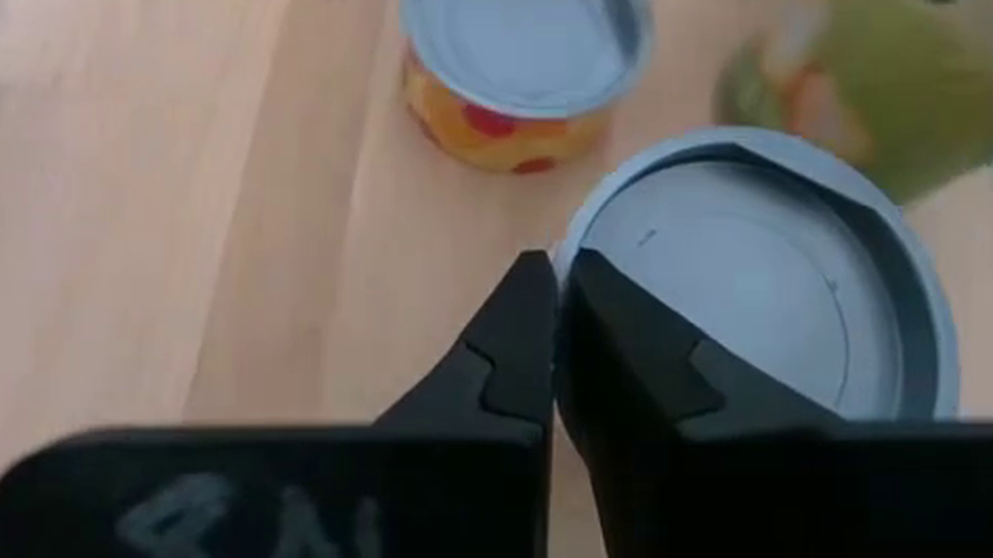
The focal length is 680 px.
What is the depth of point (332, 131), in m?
0.234
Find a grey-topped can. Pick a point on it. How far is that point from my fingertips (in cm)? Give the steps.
Where the fingertips would meet: pixel (565, 298), depth ≈ 10.9 cm
Grey-topped can: pixel (735, 219), depth ≈ 11.7 cm
Ahead = object depth − fingertip depth = 11.7 − 10.9 = 0.8 cm
Right of the fingertips ≈ 3.0 cm
Down from the fingertips ≈ -1.2 cm
Distance = √(ahead² + right² + down²) = √(0.8² + 3.0² + (-1.2)²) = 3.3 cm
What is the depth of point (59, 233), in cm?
20.8
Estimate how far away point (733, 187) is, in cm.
11.9
